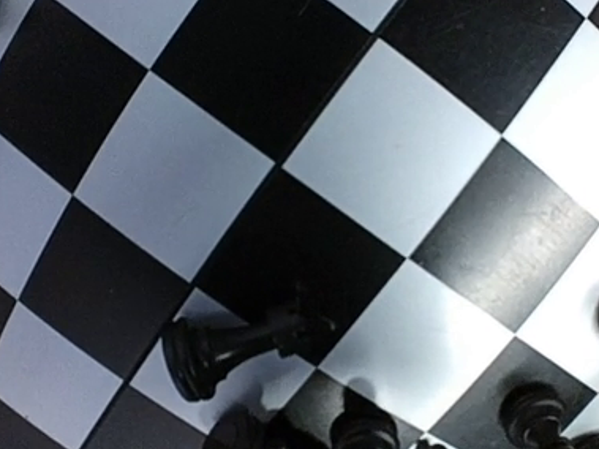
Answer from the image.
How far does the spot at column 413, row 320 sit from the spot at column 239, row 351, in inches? Estimated: 1.5 inches.
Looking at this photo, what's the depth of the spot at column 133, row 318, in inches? The camera is 4.6 inches from the spot at column 133, row 318.
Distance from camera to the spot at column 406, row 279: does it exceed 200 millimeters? no
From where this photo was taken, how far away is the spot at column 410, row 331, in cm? Looks like 11.4 centimeters.
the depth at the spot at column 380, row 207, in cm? It's roughly 10.8 centimeters from the lens.
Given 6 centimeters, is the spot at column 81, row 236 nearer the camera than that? no
